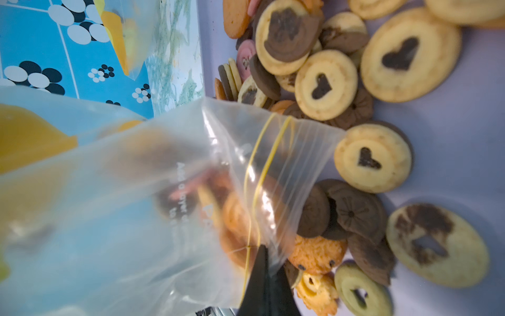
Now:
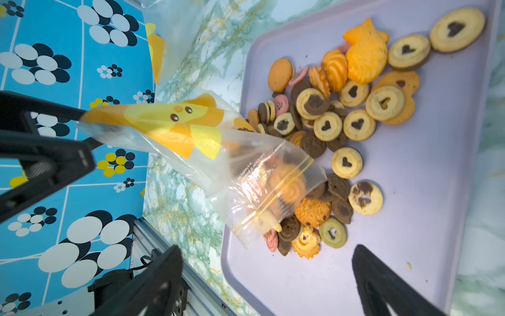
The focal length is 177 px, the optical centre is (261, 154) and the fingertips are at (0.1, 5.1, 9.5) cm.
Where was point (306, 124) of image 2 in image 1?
[287, 87]
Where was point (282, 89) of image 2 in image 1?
[244, 29]
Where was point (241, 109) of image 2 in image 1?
[205, 84]
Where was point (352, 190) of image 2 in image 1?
[395, 222]
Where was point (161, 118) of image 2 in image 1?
out of view
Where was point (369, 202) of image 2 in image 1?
[442, 257]
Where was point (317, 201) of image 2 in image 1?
[319, 236]
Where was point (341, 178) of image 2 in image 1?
[361, 192]
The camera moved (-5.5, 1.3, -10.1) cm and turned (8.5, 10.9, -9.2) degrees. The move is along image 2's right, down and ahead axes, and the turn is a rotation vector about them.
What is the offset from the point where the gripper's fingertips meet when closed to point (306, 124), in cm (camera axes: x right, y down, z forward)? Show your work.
Match in image 1: (287, 87)
Lens distortion: small
With the camera's turn undone = (287, 87) rotated by (-8.5, -10.9, 9.2) degrees = (261, 118)
Shift in x = 261 - 306 = -45 px
Pixels from centre = 261 - 261 = 0 px
Depth = (focal length * move right - pixels from centre * move ahead) / shift = (177 * (-5.5) - 0 * (-10.1)) / (-45) = (-973.5 - 0) / (-45) = -973.5 / (-45) = 21.6 cm
Right of the camera: about 5.4 cm
Down from the camera: about -3.4 cm
Offset = (right, down, depth) - fingertips = (5.4, -3.4, 21.6) - (0.1, 5.1, 9.5) = (5.3, -8.5, 12.1) cm
If I closed now, would that point be between the fingertips? no
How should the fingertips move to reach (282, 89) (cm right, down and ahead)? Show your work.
Match in image 1: (244, 29)
Lens distortion: small
With the camera's turn undone = (244, 29) rotated by (-8.5, -10.9, 9.2) degrees = (229, 59)
Shift in x = 229 - 282 = -53 px
Pixels from centre = 229 - 261 = -32 px
Depth = (focal length * move right - pixels from centre * move ahead) / shift = (177 * (-5.5) - (-32) * (-10.1)) / (-53) = (-973.5 - 323.2) / (-53) = -1296.7 / (-53) = 24.5 cm
Right of the camera: about 2.8 cm
Down from the camera: about -8.5 cm
Offset = (right, down, depth) - fingertips = (2.8, -8.5, 24.5) - (0.1, 5.1, 9.5) = (2.7, -13.6, 15.0) cm
If I closed now, would that point be between the fingertips? no
